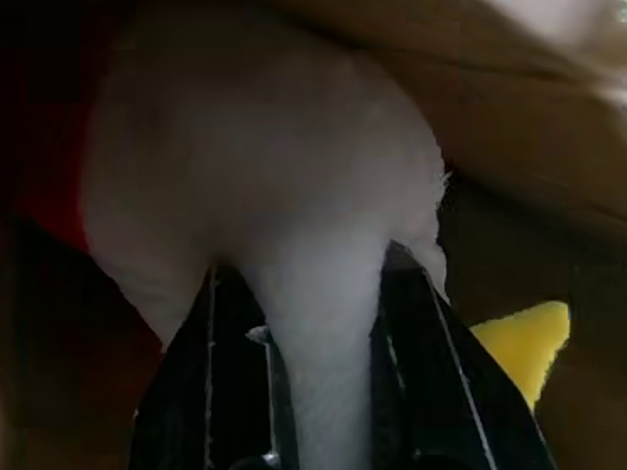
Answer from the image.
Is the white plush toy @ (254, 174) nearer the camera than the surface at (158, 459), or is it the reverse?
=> surface at (158, 459)
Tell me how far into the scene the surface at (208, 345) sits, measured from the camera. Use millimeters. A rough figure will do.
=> 69
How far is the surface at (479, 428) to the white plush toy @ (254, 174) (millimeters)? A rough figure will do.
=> 38
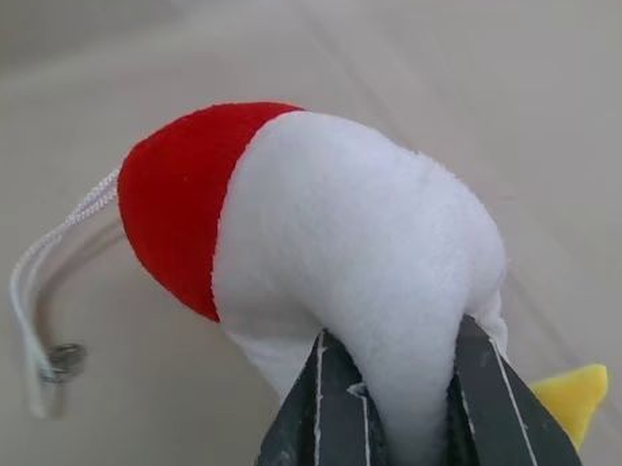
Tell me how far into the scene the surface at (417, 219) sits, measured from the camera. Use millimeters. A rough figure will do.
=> 72
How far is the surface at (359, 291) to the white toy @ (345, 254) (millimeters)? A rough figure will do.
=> 5
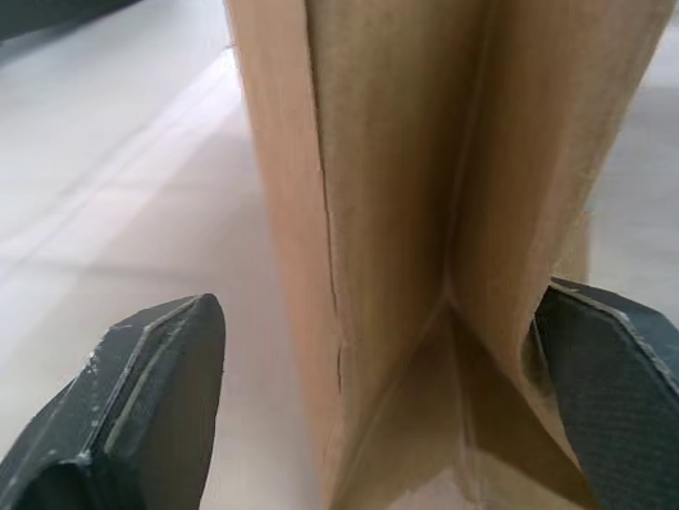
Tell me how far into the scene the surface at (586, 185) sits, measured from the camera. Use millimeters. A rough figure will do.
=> 71
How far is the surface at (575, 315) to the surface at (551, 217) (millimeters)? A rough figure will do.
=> 17
